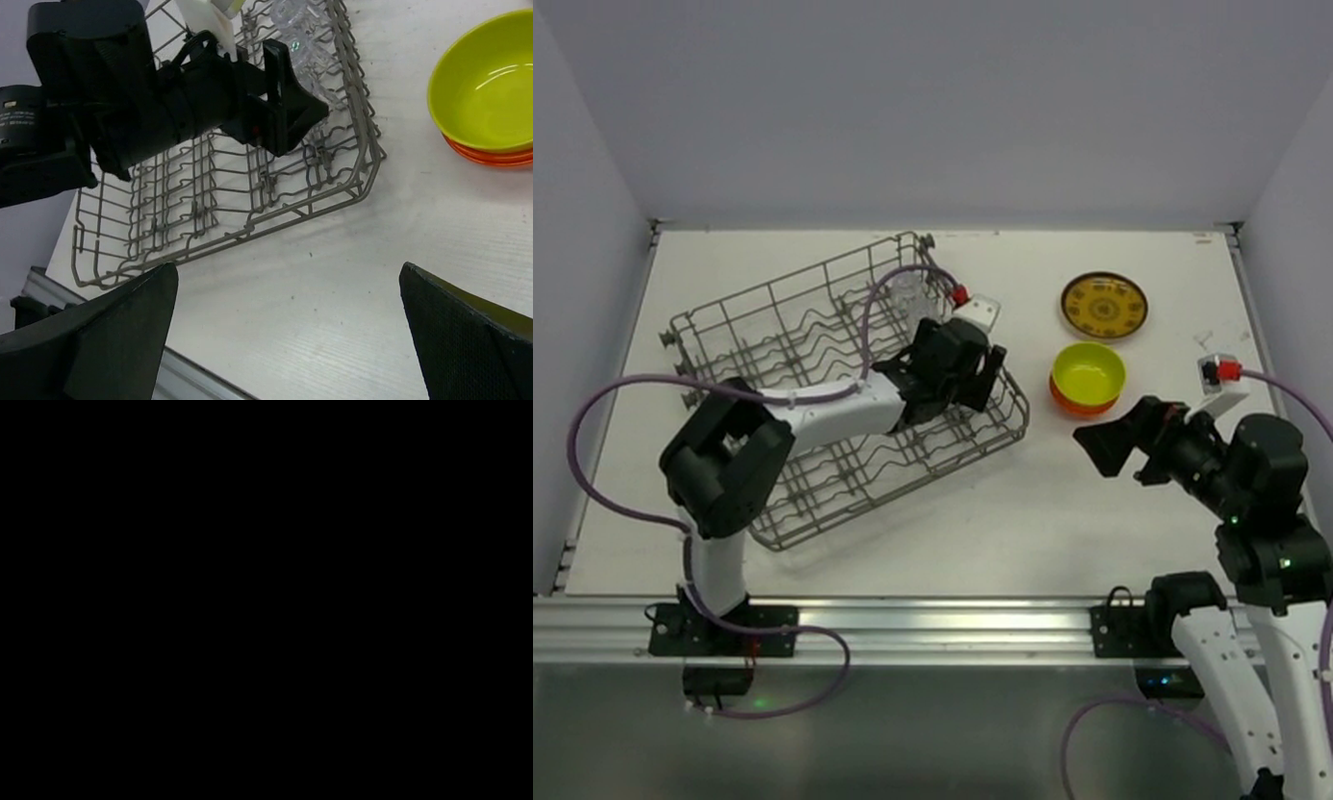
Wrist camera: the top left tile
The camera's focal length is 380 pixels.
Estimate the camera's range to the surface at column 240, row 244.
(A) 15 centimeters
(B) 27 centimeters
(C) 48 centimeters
C

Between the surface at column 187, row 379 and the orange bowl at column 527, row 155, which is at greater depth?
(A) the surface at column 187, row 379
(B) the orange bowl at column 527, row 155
A

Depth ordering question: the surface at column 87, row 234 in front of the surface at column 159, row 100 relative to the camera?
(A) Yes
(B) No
B

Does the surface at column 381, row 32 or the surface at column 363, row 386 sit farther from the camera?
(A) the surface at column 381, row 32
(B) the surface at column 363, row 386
A

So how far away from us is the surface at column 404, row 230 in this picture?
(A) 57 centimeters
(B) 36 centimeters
B

